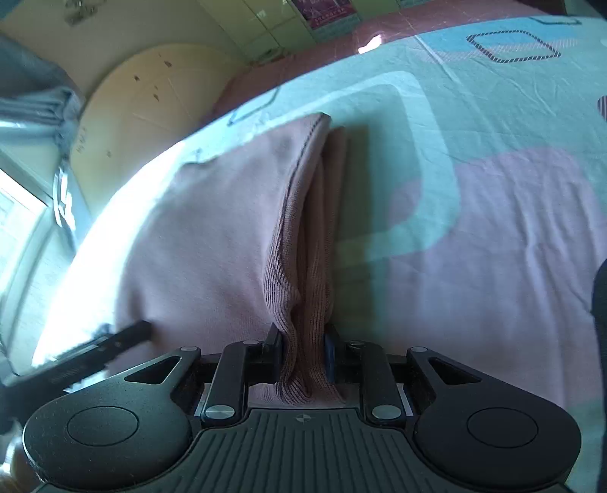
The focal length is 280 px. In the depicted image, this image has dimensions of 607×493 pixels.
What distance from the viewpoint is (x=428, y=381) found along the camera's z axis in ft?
0.221

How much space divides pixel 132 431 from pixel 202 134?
600 millimetres

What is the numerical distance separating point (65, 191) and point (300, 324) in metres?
1.099

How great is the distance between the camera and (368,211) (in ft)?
0.633

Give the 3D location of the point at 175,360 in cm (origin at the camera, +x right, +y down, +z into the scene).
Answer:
(-4.2, 3.2, 8.2)

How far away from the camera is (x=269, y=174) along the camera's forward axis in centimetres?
22.3

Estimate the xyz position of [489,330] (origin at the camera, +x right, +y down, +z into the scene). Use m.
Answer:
(0.091, 0.034, 0.115)

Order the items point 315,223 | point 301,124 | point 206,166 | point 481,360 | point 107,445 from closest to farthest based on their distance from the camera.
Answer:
point 107,445 → point 481,360 → point 315,223 → point 301,124 → point 206,166

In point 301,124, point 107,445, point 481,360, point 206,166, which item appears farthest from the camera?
point 206,166

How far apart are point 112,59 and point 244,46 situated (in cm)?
131.8

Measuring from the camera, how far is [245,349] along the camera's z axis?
9.3 centimetres

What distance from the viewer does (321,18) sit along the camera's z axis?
1579 millimetres

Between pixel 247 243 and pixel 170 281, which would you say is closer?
pixel 247 243

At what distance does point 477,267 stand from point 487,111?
149 millimetres

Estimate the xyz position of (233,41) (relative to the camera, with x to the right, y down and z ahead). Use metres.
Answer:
(-0.589, -1.857, 1.797)

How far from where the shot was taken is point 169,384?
0.215 feet

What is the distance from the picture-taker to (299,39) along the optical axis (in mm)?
1767

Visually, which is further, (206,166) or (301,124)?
(206,166)

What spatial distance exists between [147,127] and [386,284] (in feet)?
4.502

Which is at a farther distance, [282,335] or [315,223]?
[315,223]

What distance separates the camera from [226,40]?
1.712 m

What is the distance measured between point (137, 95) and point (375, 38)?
114.0 cm

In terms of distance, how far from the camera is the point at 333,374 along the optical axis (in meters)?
0.094
